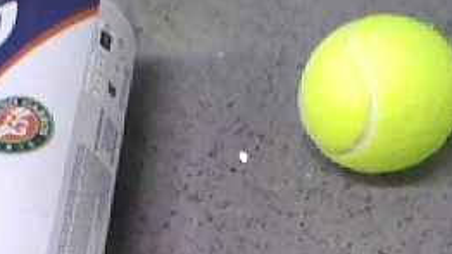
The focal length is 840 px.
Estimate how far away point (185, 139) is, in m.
0.395
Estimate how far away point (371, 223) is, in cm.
35.3
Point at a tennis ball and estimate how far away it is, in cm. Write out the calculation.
Location: (383, 82)
Opposite edges: (345, 167), (417, 21)
Size in pixels = sqrt((417 - 345)**2 + (167 - 21)**2) = 163 px
Actual size ~ 6.3 cm
Distance from the camera = focal length * actual size / size in pixels = 840 * 6.3 / 163 = 32.5 cm
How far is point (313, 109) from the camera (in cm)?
34.2
